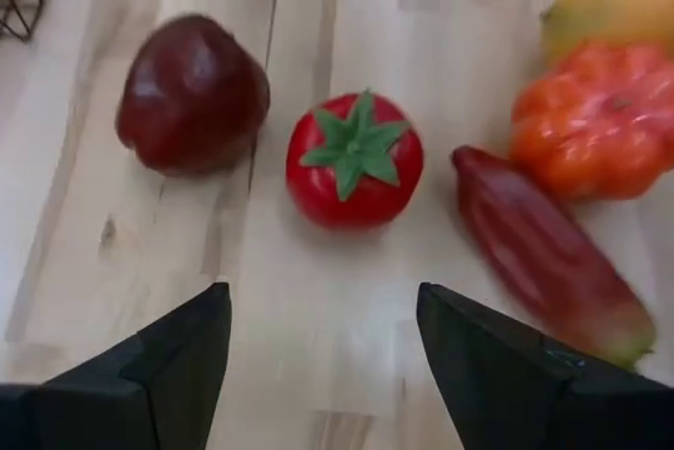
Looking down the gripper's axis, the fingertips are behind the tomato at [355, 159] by 82 mm.
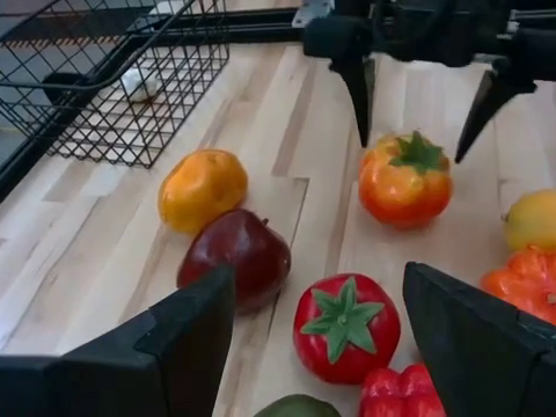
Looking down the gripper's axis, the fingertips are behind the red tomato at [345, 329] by 86 mm.
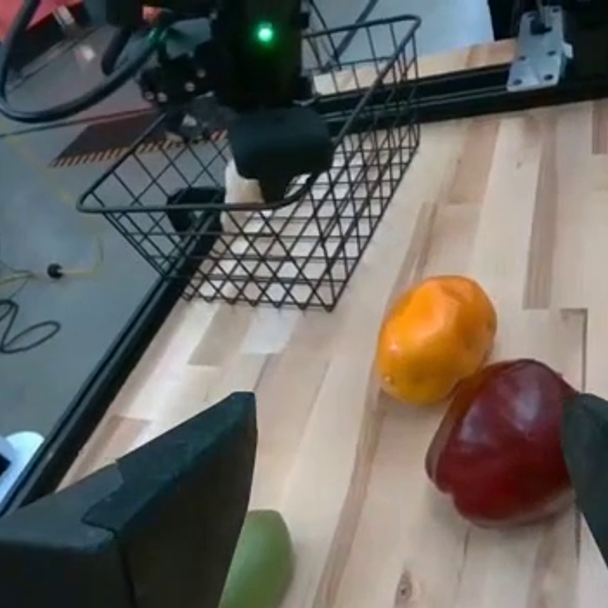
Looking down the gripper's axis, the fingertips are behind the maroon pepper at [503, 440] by 125 mm.
